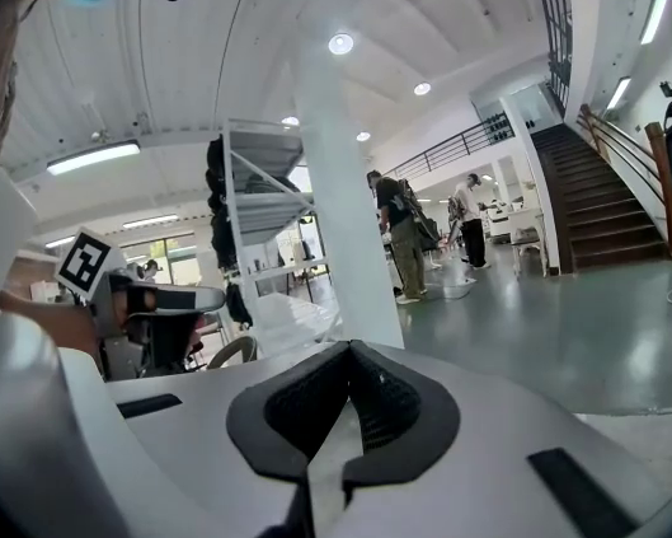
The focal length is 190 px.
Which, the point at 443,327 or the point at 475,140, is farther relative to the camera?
the point at 475,140

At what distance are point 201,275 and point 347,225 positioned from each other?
5532mm

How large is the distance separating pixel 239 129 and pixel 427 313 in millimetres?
2054

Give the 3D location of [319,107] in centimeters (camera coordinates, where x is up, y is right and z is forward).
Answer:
(88.0, -10.4, 84.2)

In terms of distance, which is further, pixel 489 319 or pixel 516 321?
pixel 489 319

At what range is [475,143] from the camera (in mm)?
4337

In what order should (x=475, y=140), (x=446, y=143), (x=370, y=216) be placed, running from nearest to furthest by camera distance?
(x=370, y=216) → (x=475, y=140) → (x=446, y=143)

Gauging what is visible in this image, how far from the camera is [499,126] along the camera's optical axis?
3.707 m

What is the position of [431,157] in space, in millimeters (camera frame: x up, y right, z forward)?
(3851, 3296, 5516)

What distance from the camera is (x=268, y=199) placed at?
39.97 inches

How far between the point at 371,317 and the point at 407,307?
1.200 metres

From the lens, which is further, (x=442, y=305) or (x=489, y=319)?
(x=442, y=305)

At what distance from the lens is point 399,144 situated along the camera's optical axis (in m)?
6.424

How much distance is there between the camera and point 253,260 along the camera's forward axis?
2732 mm

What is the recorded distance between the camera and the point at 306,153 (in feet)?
3.241

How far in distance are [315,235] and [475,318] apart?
6256 millimetres

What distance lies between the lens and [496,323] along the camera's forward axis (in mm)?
1116

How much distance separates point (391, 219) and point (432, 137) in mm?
5857

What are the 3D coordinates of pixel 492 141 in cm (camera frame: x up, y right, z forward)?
(380.8, 477.2, 402.5)

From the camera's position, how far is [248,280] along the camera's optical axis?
2.875 ft

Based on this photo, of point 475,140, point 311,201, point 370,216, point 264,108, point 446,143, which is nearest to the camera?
point 370,216

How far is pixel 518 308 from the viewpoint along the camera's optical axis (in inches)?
45.30

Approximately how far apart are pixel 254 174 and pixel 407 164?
6.966 m
